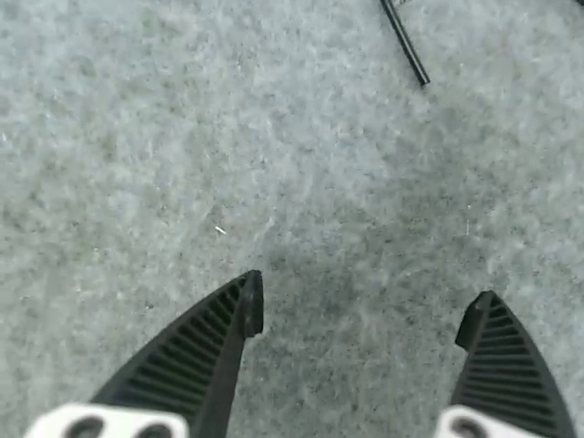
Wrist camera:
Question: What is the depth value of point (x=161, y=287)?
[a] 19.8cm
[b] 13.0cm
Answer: [b]

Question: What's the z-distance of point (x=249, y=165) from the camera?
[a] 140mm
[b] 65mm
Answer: [a]

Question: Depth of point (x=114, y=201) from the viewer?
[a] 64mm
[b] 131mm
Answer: [b]

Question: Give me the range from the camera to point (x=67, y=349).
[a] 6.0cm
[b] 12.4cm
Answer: [b]

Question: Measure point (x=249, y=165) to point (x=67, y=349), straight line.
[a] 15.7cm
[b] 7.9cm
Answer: [b]

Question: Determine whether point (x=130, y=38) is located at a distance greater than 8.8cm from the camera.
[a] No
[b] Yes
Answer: [b]

